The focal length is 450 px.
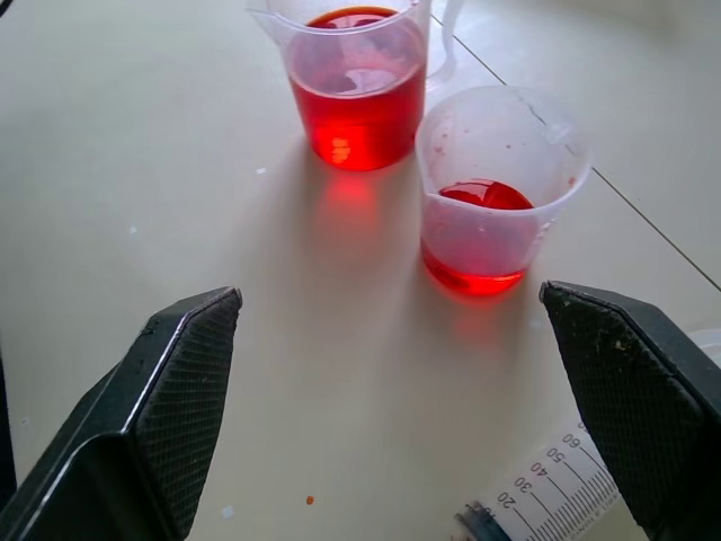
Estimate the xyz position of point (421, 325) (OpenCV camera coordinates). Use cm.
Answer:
(3.9, 3.2, 25.5)

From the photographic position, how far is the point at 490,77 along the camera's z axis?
1.121 feet

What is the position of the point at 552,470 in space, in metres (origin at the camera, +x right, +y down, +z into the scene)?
(0.092, 0.093, 0.205)

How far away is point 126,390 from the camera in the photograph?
0.062 m

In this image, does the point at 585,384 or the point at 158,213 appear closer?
the point at 585,384

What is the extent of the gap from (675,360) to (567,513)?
168 mm

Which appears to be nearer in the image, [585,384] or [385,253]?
[585,384]

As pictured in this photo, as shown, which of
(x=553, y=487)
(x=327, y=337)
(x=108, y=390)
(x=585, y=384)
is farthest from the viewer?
(x=327, y=337)

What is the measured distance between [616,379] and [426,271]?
19.8cm

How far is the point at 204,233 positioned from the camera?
0.996 ft

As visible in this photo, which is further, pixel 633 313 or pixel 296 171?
pixel 296 171

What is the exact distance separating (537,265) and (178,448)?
0.792 feet

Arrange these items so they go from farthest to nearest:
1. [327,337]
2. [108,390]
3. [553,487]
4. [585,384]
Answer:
[327,337] → [553,487] → [585,384] → [108,390]

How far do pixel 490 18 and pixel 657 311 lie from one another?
37.5 centimetres

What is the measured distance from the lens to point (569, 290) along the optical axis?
0.090 m

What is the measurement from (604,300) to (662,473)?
1.15 inches

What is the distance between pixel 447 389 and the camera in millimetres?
236

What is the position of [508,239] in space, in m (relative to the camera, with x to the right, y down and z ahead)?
(0.074, -0.015, 0.214)

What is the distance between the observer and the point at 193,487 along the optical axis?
0.231ft

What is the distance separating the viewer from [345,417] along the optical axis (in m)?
0.236

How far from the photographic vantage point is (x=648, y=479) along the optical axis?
0.220 feet

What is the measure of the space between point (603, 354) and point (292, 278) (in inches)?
8.58

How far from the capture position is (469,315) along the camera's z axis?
0.255 m
